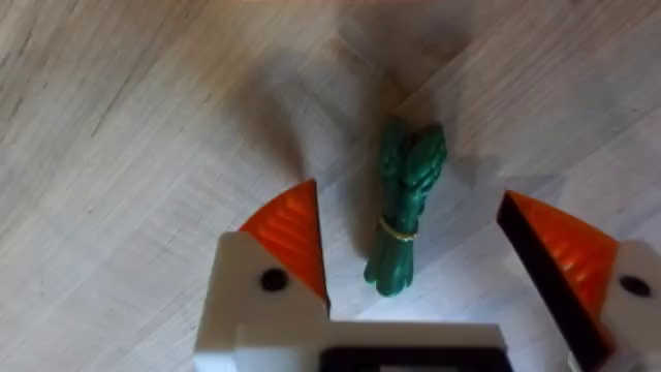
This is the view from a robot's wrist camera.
Is the point at x=609, y=100 more distant from the camera than 3.1 inches?
Yes
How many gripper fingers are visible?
Two
Give me the depth of the point at x=65, y=101. Use inches.
6.8 inches
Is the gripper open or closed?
Open
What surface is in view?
It is a light surface with a wood-grain look.
Give me the depth of the table at x=123, y=155. Use inches.
7.3 inches
Please report the distance between the lens and the vegetable at x=406, y=207. Use inches.
7.2 inches
